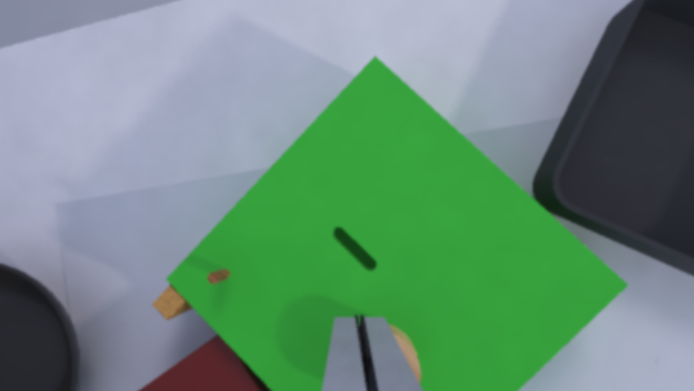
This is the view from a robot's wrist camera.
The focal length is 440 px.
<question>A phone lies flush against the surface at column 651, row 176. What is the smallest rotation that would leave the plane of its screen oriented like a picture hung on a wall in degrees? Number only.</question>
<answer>90</answer>
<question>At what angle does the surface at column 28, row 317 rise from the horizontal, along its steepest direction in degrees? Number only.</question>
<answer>0</answer>
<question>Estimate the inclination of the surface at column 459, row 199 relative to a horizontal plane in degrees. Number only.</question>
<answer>0</answer>
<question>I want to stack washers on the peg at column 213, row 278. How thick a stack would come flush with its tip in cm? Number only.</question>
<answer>2</answer>
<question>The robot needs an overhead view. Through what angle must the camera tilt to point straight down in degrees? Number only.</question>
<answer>5</answer>
